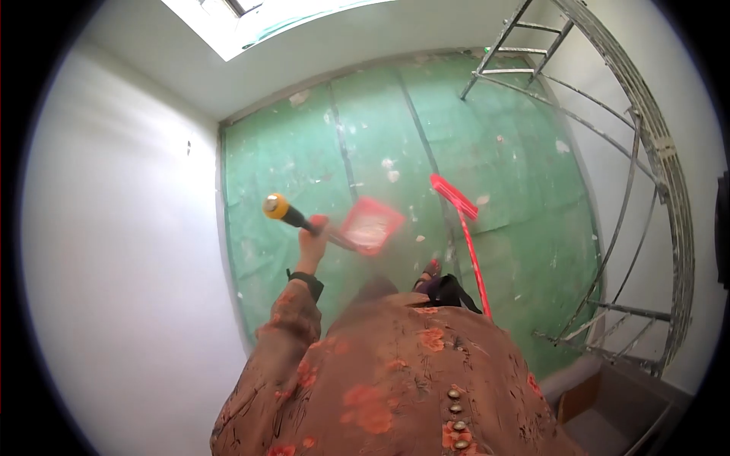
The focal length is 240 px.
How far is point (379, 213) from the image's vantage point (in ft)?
4.040

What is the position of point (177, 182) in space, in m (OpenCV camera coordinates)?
(-1.461, -0.358, 1.217)

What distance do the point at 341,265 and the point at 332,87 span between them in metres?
1.285

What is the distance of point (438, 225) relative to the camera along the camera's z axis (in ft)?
4.347

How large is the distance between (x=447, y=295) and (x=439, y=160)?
1170 mm

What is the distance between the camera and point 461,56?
1.396 m

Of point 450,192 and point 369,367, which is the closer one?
point 369,367

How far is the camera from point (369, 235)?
1169 millimetres

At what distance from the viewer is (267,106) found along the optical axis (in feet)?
5.054

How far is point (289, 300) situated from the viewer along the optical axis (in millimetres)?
435

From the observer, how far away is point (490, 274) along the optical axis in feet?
4.192

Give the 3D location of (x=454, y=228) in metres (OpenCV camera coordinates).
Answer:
(0.442, -0.018, 1.295)

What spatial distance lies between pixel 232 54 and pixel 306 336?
1.614 metres

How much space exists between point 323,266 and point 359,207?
451 millimetres

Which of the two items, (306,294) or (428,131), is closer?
(306,294)

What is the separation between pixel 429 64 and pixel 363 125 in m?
0.746

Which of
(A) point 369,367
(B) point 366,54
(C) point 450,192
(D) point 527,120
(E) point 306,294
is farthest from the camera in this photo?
(B) point 366,54

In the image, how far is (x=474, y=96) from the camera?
4.427 ft

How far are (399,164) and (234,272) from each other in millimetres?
1355

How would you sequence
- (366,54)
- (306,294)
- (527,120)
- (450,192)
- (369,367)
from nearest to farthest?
(369,367)
(306,294)
(450,192)
(527,120)
(366,54)

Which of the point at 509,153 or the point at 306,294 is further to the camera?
the point at 509,153

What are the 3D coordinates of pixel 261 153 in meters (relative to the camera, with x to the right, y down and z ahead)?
(-0.860, -0.575, 1.521)

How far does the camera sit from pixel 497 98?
51.74 inches
